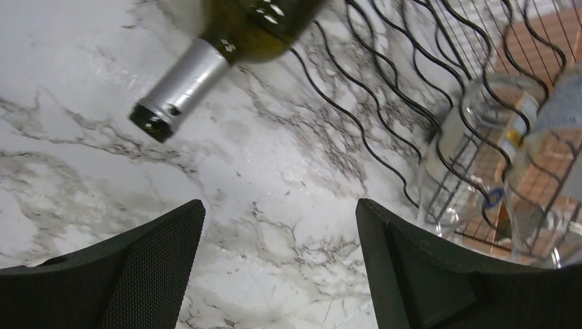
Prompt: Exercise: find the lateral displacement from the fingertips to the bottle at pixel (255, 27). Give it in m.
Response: 0.017 m left

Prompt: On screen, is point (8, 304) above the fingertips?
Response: No

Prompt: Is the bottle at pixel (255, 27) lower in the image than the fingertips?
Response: No

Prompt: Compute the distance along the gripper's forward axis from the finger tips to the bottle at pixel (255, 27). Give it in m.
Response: About 0.114 m

